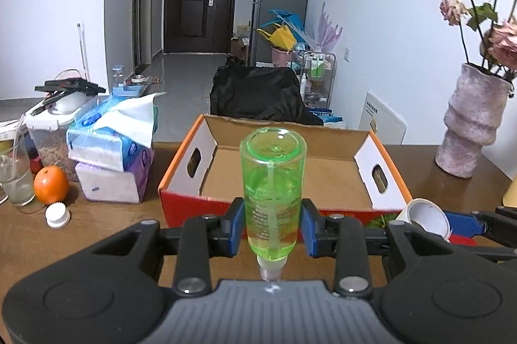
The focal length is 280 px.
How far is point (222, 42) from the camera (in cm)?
448.0
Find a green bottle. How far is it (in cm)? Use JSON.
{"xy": [274, 154], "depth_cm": 12.4}
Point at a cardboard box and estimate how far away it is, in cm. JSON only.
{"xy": [201, 181], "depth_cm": 43.7}
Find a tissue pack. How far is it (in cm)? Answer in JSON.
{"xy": [100, 147], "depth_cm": 32.9}
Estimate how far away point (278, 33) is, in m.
2.483
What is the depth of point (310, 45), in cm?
218.3
